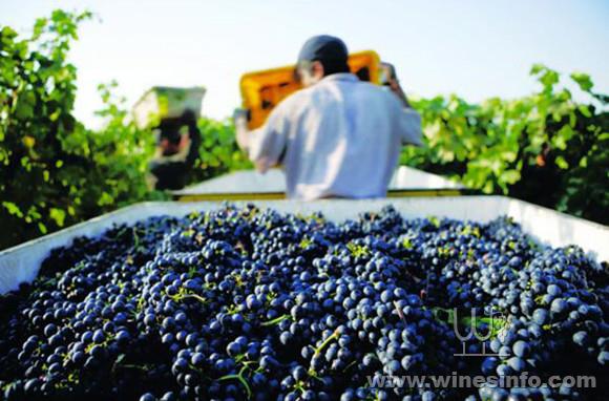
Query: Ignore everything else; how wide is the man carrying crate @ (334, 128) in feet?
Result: 2.1 ft
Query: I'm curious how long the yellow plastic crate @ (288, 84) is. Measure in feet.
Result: 1.8 ft
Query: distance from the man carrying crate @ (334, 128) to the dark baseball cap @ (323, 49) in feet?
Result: 0.9 ft
